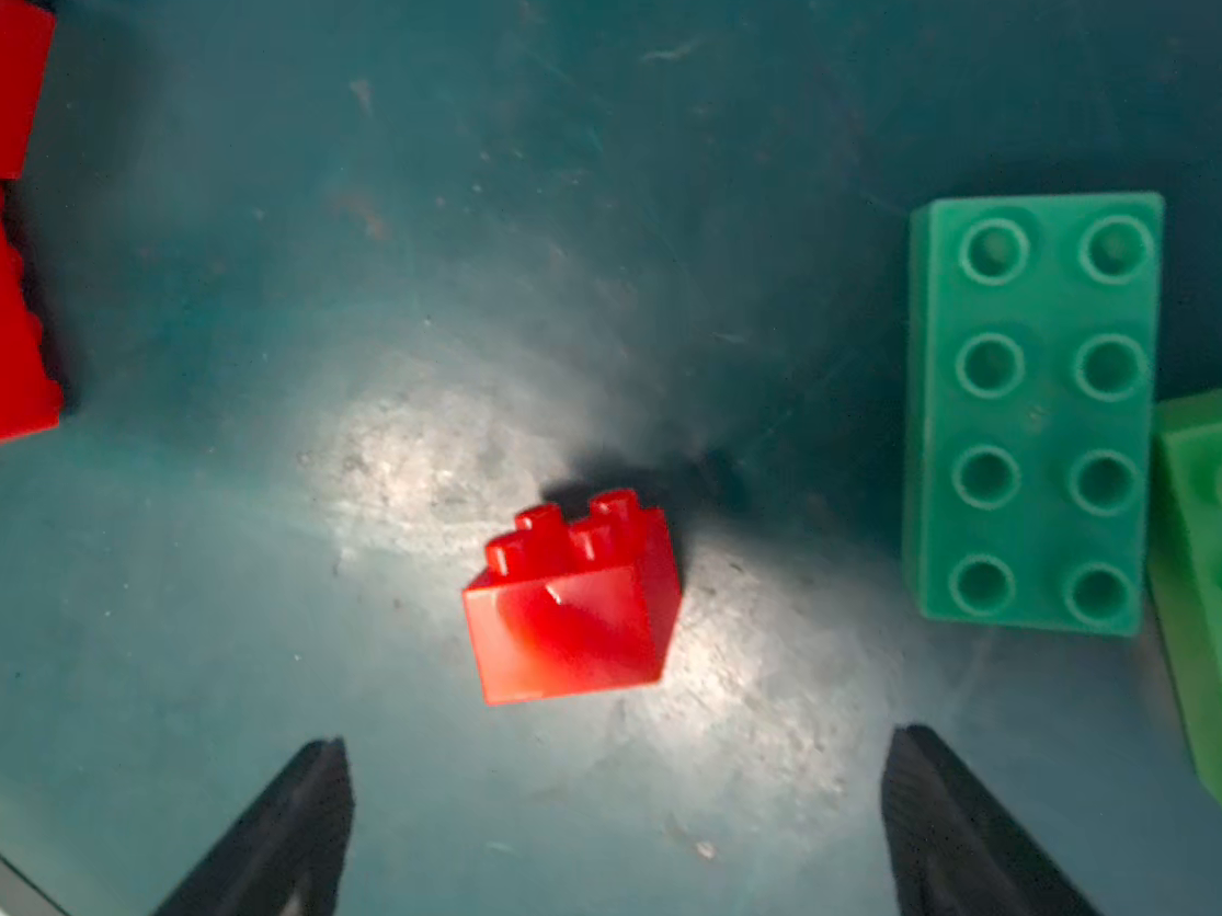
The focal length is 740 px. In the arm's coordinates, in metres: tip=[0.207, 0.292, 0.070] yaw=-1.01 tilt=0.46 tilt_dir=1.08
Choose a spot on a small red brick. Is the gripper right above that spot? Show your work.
Small red brick: at (578, 609)
Spot straight below the gripper: (621, 672)
Gap right in the picture ~ -0.008 m
Gap up in the picture ~ 0.011 m
Picture right, in the arm's axes = (cos(yaw), sin(yaw)) = (cos(-1.01), sin(-1.01)) = (0.532, -0.847)
Picture up, in the arm's axes = (-sin(yaw), cos(yaw)) = (0.847, 0.532)
Move = gap right * picture right + gap up * picture up = -0.008 * (0.532, -0.847) + 0.011 * (0.847, 0.532) = (0.005, 0.013) m
Target = tip + move = (0.207, 0.292) + (0.005, 0.013) = (0.212, 0.305) m
Distance to move = sqrt(0.005**2 + 0.013**2) = 0.014 m
Lined up (within 0.02 m)? 0.014 < 0.02, so yes
